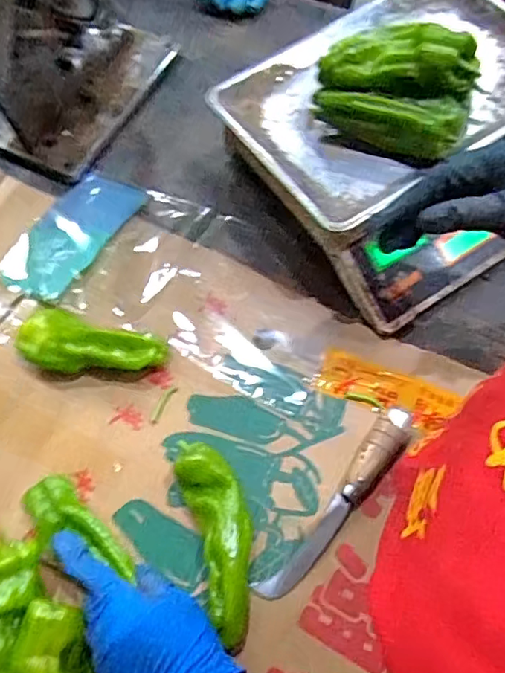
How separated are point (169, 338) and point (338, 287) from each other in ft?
0.610

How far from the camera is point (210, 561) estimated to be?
1.509 ft

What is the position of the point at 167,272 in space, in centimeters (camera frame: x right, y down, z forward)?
(-9.1, -6.8, 61.4)

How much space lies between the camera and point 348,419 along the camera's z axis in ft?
1.724

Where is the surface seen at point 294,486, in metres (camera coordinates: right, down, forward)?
(0.038, 0.137, 0.505)

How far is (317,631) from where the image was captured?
1.474 ft

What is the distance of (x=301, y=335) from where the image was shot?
1.870ft

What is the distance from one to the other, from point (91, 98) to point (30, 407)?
15.64 inches

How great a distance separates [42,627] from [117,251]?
38.2 centimetres

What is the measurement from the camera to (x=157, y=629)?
0.394m

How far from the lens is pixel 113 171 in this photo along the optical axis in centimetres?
71.1

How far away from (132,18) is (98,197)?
31.4cm

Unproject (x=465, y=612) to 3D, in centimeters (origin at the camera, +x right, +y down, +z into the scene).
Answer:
(8.6, 11.1, 21.9)

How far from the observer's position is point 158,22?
82.6cm

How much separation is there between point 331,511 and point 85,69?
595 mm

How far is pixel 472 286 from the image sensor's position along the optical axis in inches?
22.59

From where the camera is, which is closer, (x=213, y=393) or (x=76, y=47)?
(x=213, y=393)

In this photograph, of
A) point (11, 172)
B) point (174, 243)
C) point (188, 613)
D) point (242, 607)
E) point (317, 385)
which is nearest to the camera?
point (188, 613)

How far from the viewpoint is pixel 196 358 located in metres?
0.563

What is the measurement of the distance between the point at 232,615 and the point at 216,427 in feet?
0.548

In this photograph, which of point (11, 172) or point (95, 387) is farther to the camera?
point (11, 172)

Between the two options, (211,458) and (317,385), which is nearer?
(211,458)

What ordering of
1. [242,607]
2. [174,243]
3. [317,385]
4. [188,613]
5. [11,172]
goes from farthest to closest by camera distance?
[11,172] > [174,243] > [317,385] > [242,607] > [188,613]
